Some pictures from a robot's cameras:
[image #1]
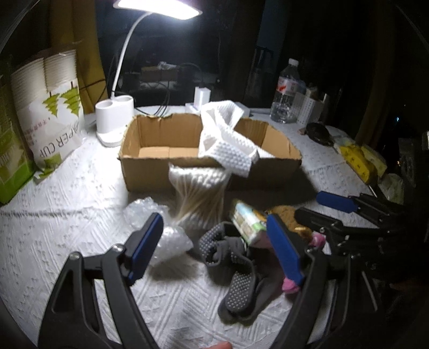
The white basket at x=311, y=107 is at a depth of 472 millimetres.
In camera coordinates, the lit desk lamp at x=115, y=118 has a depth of 290 millimetres.
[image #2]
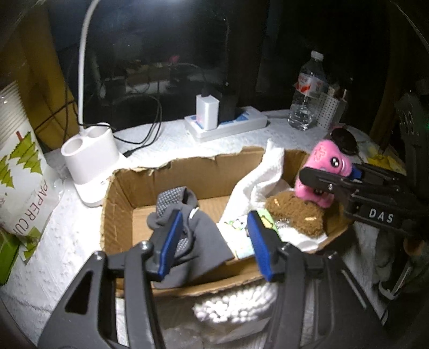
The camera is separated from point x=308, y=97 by 331 millimetres.
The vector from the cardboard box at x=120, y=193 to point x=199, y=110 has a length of 208 millimetres.
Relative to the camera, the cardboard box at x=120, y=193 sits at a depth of 163 millimetres.
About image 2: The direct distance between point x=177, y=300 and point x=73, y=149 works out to 243 millimetres.
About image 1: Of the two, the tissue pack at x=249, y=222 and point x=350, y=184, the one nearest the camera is the tissue pack at x=249, y=222.
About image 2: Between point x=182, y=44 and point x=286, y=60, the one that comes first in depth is point x=182, y=44.
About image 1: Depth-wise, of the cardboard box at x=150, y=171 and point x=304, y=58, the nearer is the cardboard box at x=150, y=171.
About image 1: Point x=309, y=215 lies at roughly 141 millimetres from the camera.
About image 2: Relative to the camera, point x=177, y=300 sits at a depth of 129 millimetres.
